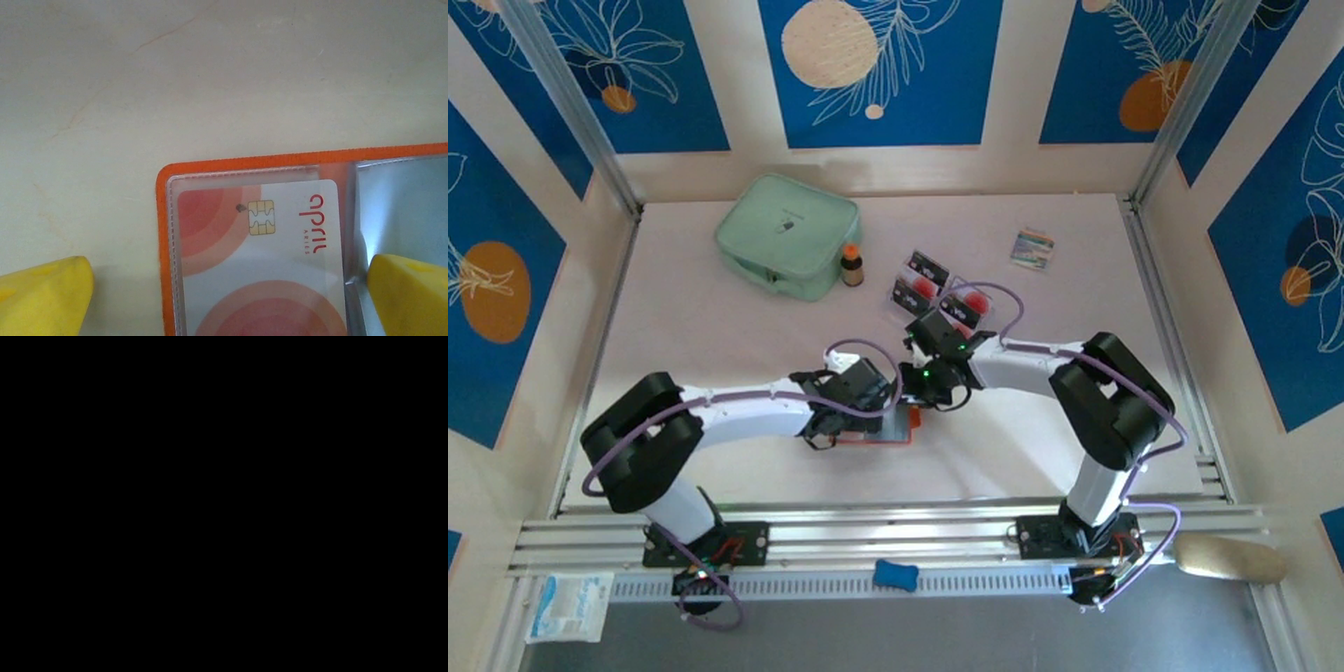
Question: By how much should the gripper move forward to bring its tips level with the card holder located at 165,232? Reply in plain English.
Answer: Around 0.5 in forward.

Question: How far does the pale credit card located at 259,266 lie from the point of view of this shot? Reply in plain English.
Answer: Roughly 4.0 in from the viewpoint.

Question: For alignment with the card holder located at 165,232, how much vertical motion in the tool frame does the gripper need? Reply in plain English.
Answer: Looks like 0.2 in up.

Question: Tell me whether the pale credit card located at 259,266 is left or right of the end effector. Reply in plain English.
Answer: For the pale credit card located at 259,266, it's right.

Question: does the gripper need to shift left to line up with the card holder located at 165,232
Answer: yes

